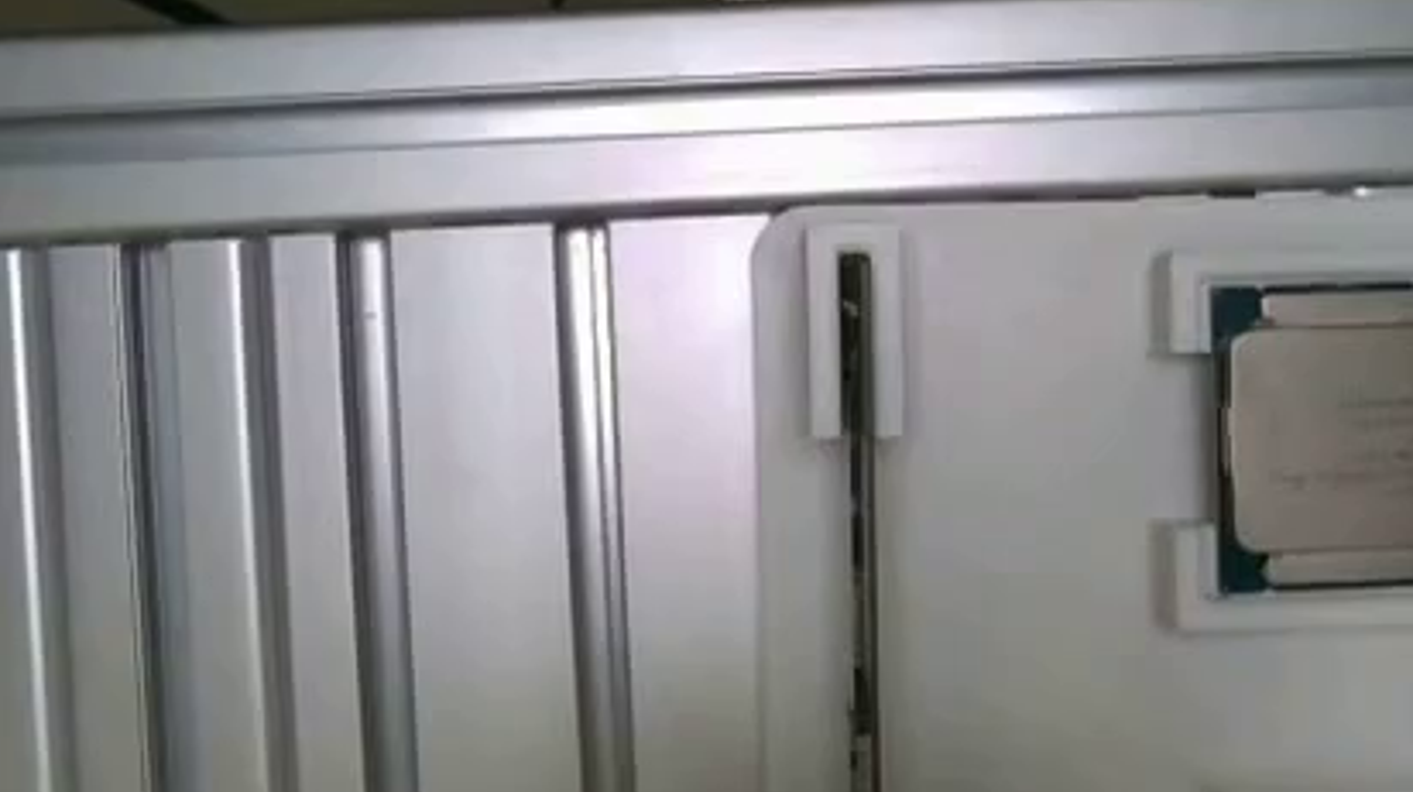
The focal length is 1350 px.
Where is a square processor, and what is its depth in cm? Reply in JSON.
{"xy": [1346, 378], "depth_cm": 22.5}
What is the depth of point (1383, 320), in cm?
22.6
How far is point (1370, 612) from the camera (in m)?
0.230
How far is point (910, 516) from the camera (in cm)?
23.7
